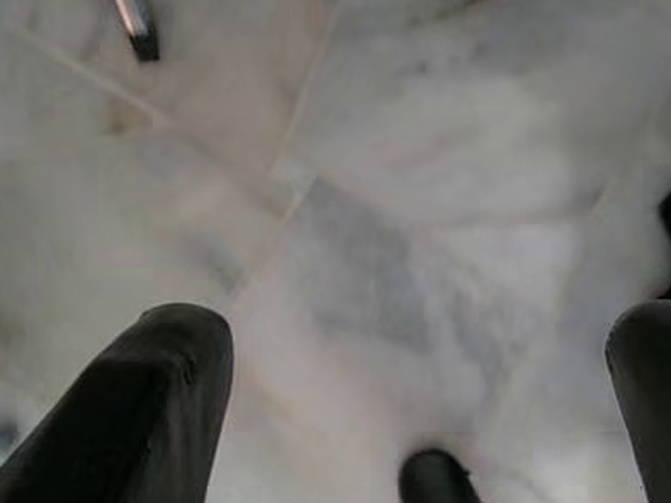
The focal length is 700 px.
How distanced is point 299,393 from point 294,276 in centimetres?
11.0

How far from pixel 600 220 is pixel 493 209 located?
101mm

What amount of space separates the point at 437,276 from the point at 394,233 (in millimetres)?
56

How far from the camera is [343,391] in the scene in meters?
0.641

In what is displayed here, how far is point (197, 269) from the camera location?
26.06 inches

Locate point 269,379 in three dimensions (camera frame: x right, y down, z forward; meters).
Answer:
(-0.061, 0.121, 0.647)

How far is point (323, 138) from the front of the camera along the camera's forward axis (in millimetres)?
665

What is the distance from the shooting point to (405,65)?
0.666m

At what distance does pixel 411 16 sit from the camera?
0.670 m

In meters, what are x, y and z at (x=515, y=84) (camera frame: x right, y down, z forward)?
(0.172, -0.158, 0.656)

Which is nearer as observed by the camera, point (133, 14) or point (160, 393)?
point (160, 393)

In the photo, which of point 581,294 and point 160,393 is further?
point 581,294

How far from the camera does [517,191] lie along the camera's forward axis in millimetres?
646

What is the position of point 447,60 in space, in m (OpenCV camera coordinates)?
(0.108, -0.181, 0.663)

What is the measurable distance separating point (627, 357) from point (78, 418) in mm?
73

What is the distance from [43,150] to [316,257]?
0.282 m

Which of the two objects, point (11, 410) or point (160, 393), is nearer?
point (160, 393)

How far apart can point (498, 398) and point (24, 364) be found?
0.450 metres

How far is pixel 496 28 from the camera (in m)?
0.663

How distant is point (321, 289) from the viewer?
65.1cm

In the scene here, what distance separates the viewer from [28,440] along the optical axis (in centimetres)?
6.7
